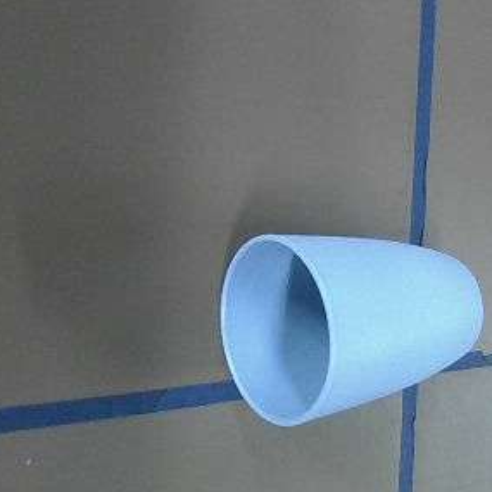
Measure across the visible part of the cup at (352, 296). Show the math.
Real size ≈ 6.3 cm
Edge pixels: (352, 237), (352, 406)
Size in pixels = 406 - 237 = 169 px
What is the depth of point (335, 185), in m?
0.327
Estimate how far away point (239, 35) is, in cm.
29.0
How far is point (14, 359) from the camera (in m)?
0.248
